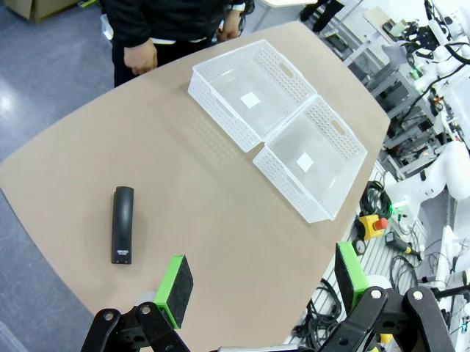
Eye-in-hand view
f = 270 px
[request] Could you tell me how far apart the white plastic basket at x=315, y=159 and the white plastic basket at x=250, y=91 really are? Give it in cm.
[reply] Measured point to point, the white plastic basket at x=315, y=159 and the white plastic basket at x=250, y=91 are 24.4 cm apart.
